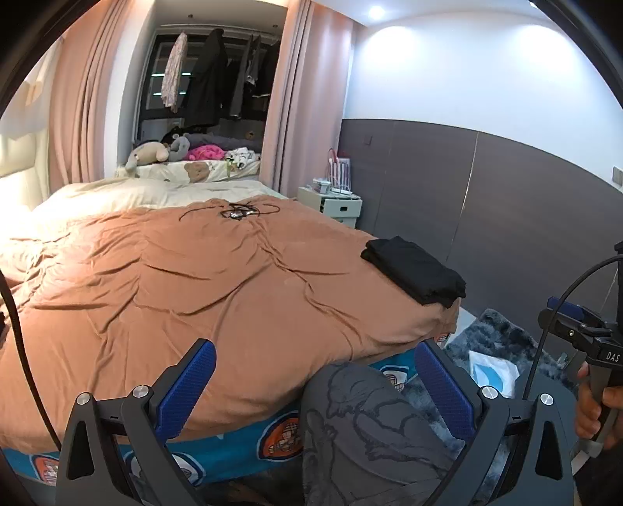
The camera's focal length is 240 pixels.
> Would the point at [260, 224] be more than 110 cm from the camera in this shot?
No
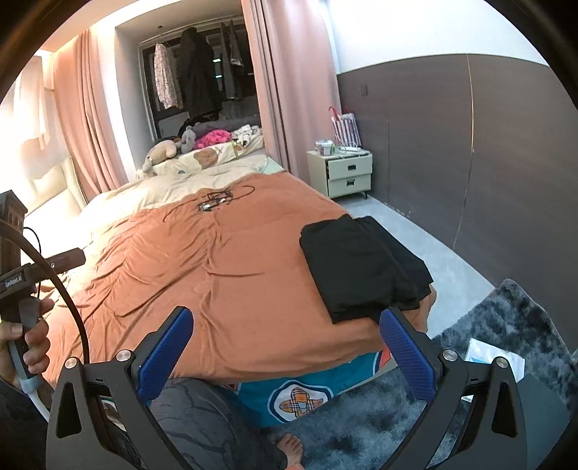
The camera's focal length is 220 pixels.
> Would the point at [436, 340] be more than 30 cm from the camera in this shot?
Yes
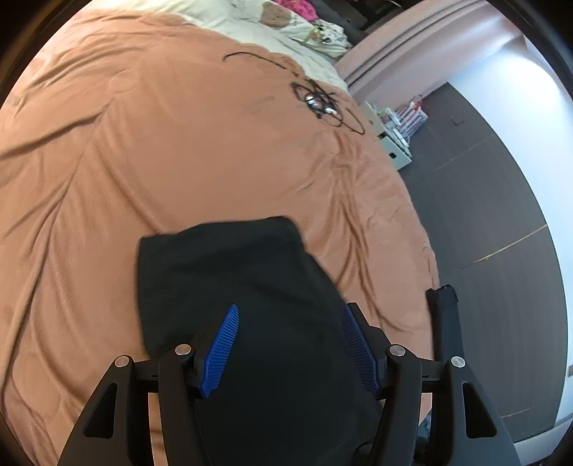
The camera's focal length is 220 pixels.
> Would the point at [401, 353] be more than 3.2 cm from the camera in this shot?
Yes
